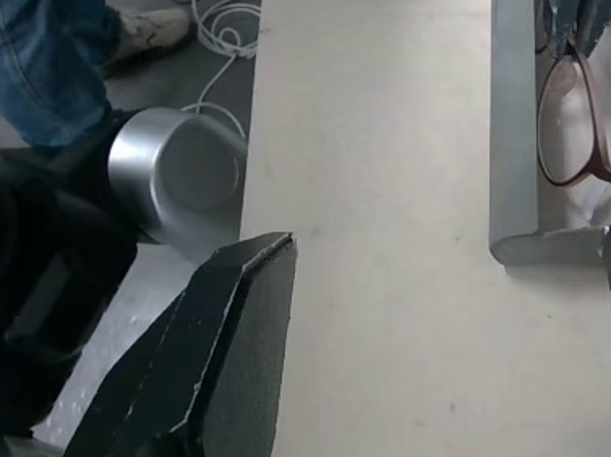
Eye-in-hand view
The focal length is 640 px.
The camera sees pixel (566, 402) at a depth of 22.4 cm.
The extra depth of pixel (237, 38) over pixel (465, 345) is 105.1 cm.
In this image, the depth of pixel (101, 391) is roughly 6.9 cm.
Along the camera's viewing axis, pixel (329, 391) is 23.7 cm out.
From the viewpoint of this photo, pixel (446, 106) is 28.1 cm away.
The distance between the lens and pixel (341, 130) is 28.4 cm.
